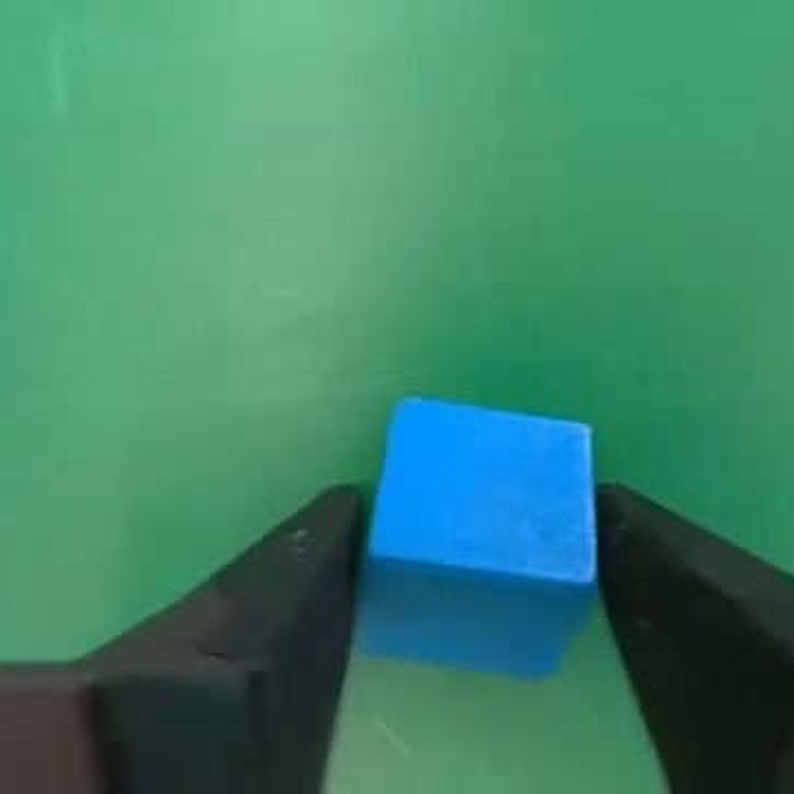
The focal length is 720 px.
the matt blue cube at column 484, row 530 breadth: 3 centimeters.
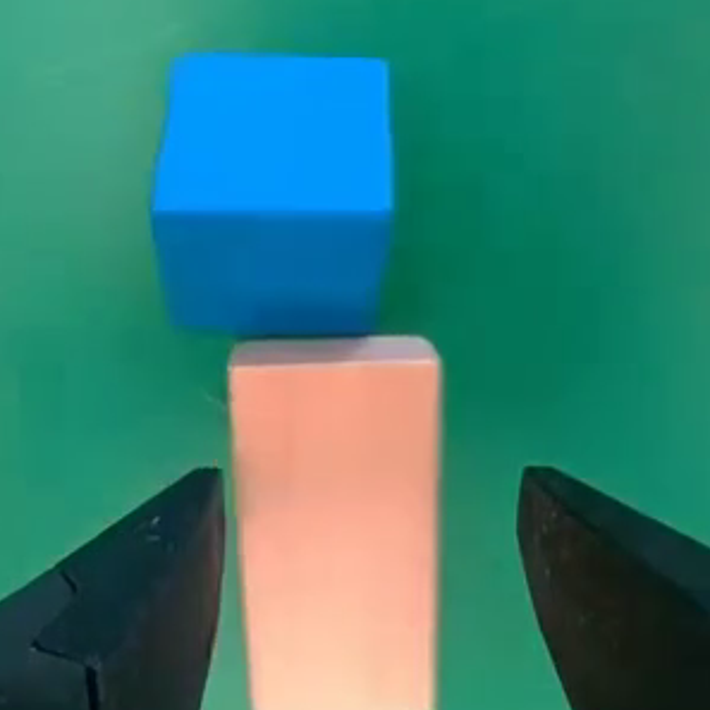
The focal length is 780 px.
the blue cube at column 273, row 190 breadth: 3 centimeters.
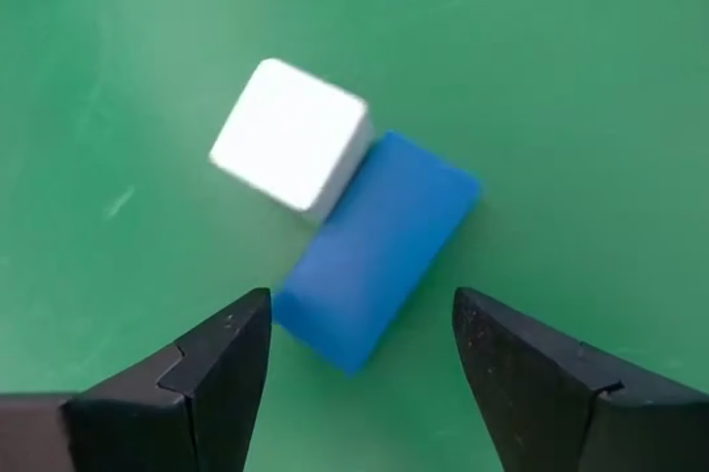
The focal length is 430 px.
the washed-out cube at column 292, row 134 breadth: 3 centimeters.
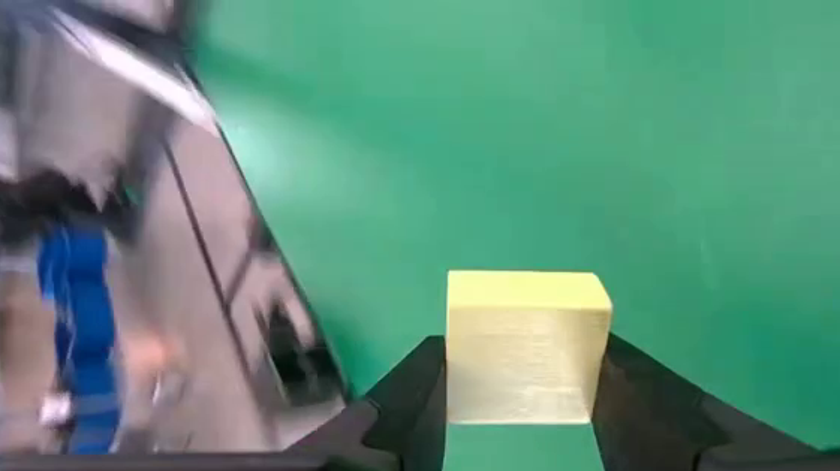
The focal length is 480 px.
the yellow block at column 527, row 344 breadth: 3 centimeters.
